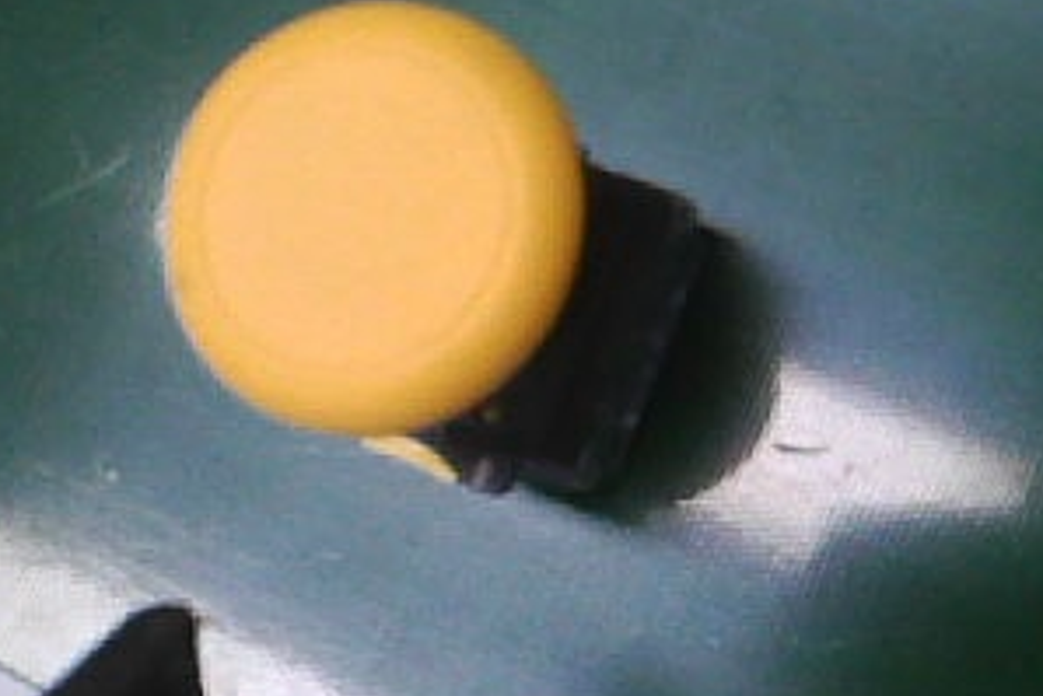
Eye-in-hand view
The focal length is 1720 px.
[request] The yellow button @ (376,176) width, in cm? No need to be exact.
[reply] Just about 4 cm.
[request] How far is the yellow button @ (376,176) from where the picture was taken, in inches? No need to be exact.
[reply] I'd estimate 6 in.
